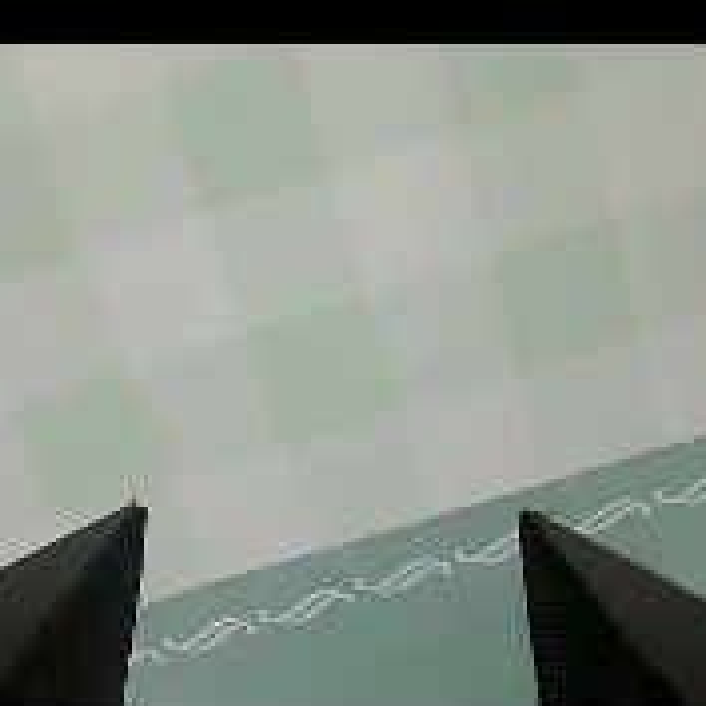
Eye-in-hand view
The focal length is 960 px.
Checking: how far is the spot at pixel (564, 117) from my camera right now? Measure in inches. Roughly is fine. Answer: 11 inches
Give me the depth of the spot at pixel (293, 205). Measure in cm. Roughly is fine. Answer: 29 centimeters
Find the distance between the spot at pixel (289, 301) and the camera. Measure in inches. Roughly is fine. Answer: 12 inches
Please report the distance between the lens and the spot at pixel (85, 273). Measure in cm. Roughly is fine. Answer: 29 centimeters
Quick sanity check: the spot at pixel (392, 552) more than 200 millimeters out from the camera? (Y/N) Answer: Y
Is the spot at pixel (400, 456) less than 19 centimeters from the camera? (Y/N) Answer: N
